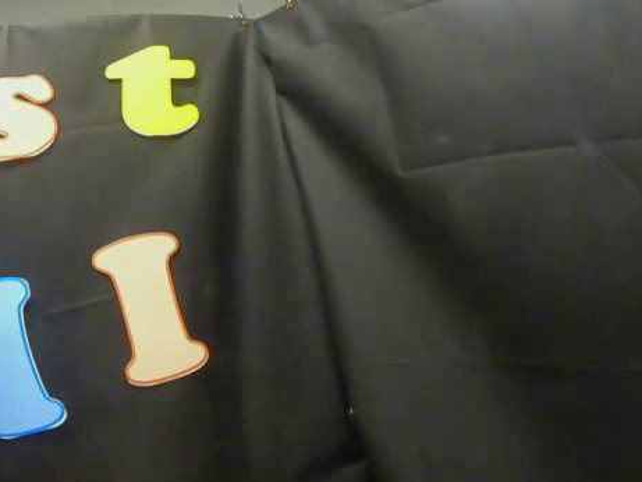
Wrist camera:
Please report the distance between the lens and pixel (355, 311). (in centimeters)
73 cm

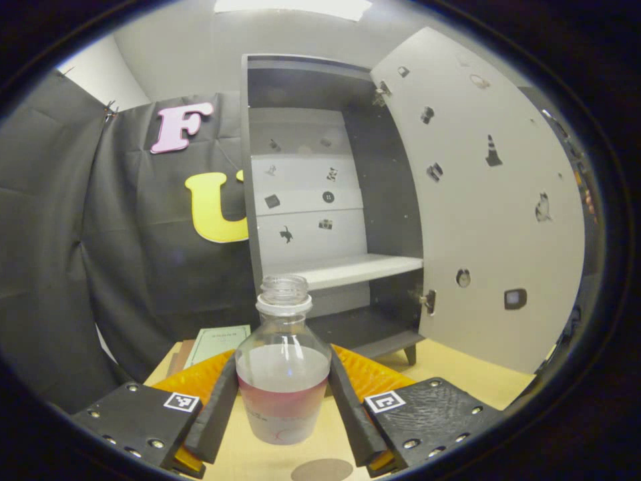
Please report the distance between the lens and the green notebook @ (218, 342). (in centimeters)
50 cm

